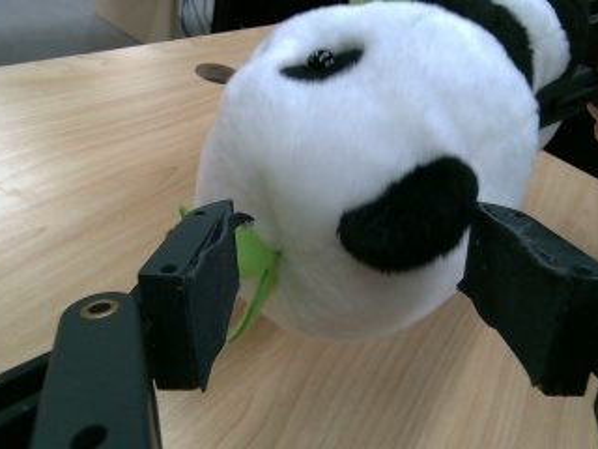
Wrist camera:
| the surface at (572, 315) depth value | 6.9 cm |
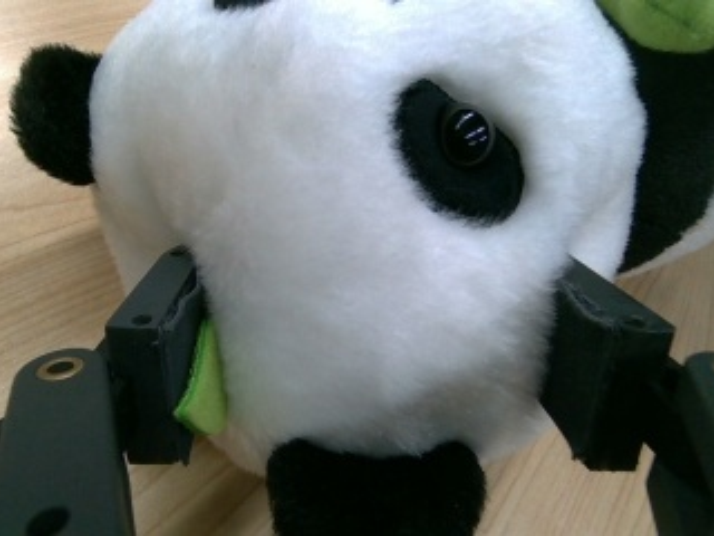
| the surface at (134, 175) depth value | 9.1 cm |
